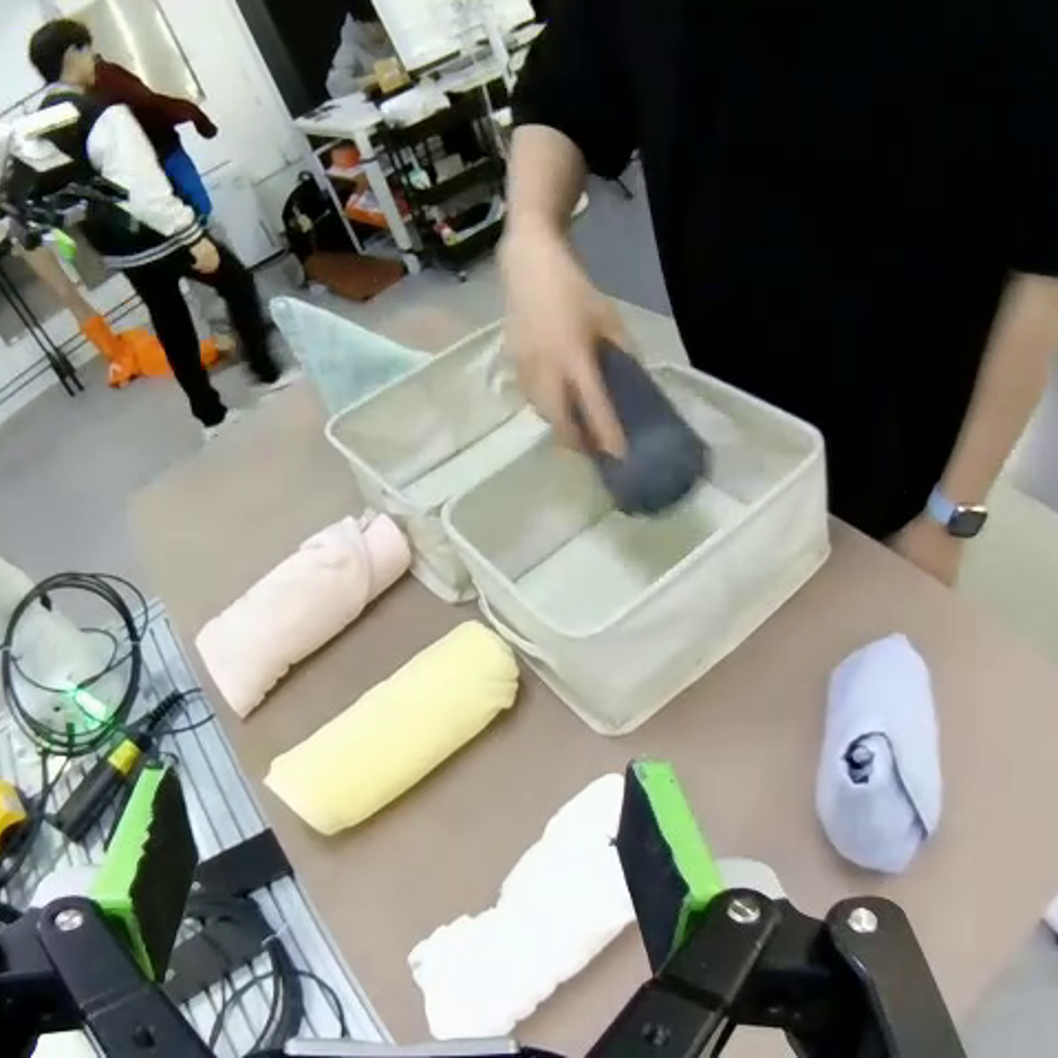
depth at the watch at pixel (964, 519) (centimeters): 63.7
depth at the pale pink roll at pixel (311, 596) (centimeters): 78.8
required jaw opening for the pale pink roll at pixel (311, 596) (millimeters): 89
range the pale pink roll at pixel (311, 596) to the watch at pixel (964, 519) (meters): 0.648
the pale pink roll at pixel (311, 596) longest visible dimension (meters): 0.242
